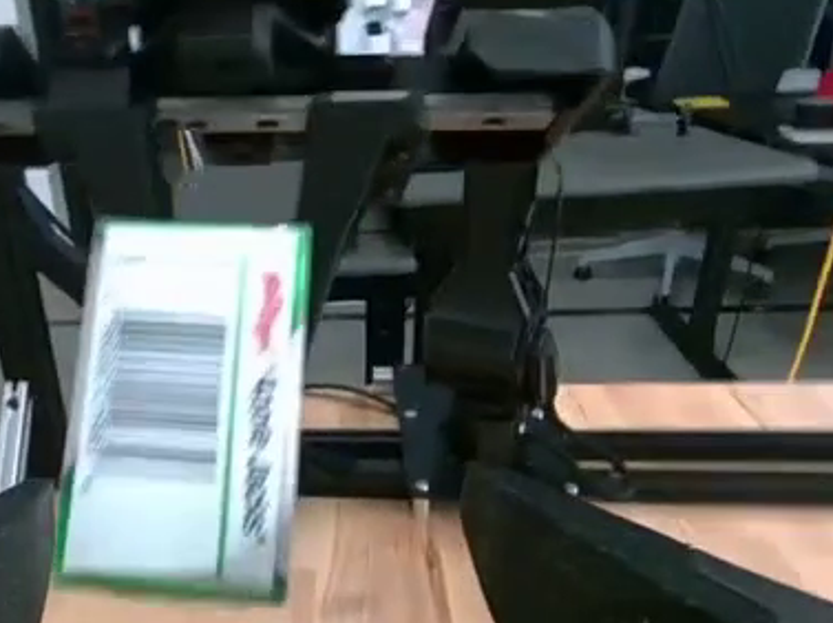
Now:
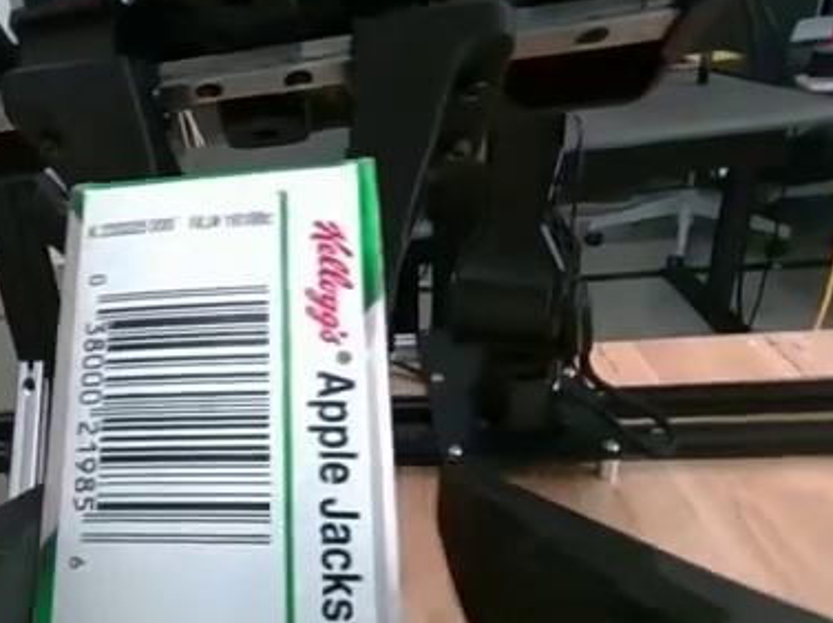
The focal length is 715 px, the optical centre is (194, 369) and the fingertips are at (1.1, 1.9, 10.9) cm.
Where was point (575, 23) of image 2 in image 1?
[480, 111]
